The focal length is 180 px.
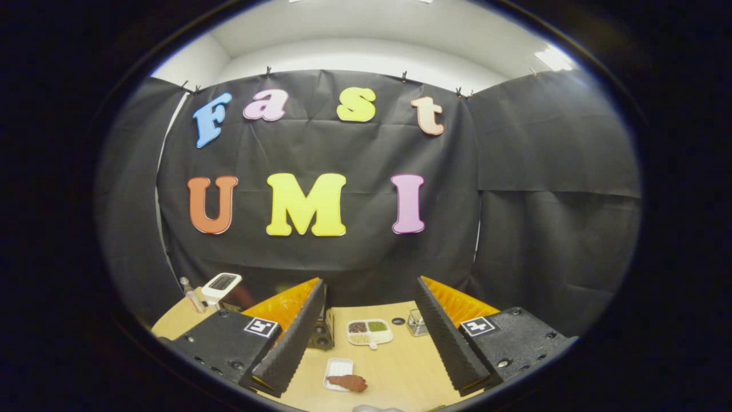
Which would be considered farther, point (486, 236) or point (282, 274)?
point (486, 236)

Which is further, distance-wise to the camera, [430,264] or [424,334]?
[430,264]

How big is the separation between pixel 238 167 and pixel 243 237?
1.203 feet

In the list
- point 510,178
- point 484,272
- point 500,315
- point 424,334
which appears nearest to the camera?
point 500,315

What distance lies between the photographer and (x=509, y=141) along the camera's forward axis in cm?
65.4

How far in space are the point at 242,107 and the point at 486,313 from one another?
117.4 cm

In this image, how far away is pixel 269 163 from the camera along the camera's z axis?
714 mm

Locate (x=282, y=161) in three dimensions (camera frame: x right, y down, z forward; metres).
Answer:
(-0.394, -0.244, 0.728)

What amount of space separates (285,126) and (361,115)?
1.222ft

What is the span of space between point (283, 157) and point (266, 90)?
0.509 meters

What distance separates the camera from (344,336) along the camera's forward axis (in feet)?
1.644

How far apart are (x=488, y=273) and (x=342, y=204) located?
0.845 meters

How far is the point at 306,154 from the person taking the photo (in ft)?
2.463

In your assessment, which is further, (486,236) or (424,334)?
(486,236)

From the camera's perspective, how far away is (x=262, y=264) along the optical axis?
682mm

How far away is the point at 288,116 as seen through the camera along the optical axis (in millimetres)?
713

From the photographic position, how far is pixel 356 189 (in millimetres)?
793

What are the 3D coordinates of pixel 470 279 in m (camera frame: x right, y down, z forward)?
(0.572, 0.467, 0.876)

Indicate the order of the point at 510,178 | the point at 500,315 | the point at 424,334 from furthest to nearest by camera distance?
the point at 510,178 > the point at 424,334 > the point at 500,315

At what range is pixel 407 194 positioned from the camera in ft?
2.661

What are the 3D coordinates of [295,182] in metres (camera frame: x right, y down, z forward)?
(-0.325, -0.130, 0.744)

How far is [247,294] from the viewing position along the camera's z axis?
2.099 feet

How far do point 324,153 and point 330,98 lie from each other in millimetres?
350
